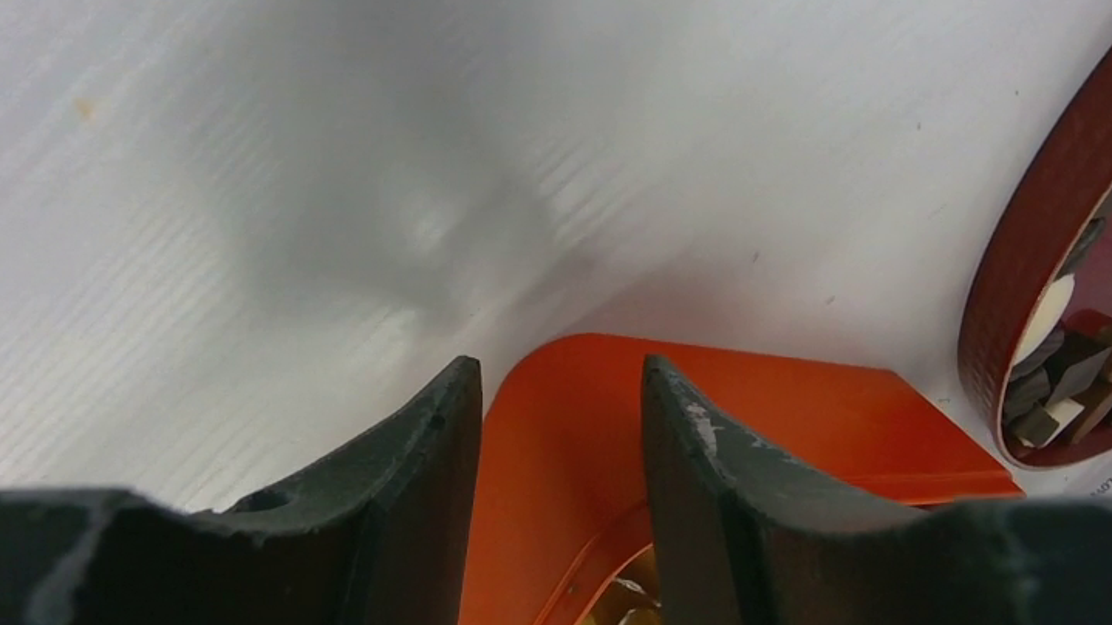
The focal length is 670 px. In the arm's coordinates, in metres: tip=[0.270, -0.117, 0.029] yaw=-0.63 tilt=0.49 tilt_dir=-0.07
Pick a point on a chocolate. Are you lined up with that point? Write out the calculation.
Chocolate: at (1074, 367)
Where the gripper would land: (525, 319)
Error right in the image ≈ 0.234 m
Error up in the image ≈ -0.089 m
Image right, in the arm's axes = (cos(yaw), sin(yaw)) = (cos(-0.63), sin(-0.63)) = (0.808, -0.589)
Image up, in the arm's axes = (-sin(yaw), cos(yaw)) = (0.589, 0.808)
Move = error right · image right + error up · image up = 0.234 · (0.808, -0.589) + (-0.089) · (0.589, 0.808) = (0.137, -0.210) m
New position = tip + move = (0.270, -0.117) + (0.137, -0.210) = (0.407, -0.327) m
Length of the move = √(0.137² + (-0.210)²) = 0.251 m
Lined up (within 0.02 m)? 0.251 ≥ 0.02, so no
